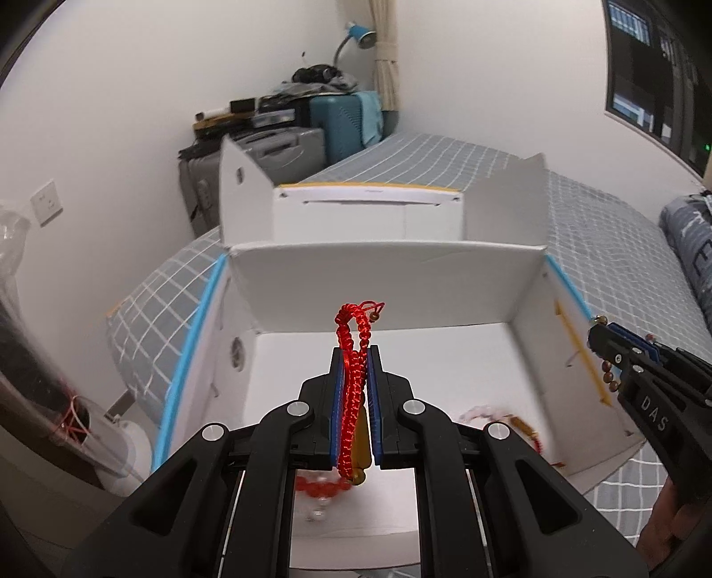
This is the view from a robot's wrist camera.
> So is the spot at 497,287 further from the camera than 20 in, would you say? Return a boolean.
false
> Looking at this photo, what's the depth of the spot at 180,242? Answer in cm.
The spot at 180,242 sits about 77.6 cm away.
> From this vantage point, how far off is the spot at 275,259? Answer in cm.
About 24.0 cm from the camera.
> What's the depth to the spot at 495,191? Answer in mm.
Close to 351 mm.
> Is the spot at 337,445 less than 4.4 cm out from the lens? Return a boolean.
false
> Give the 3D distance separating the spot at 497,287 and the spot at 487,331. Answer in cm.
Best guess: 6.5 cm.
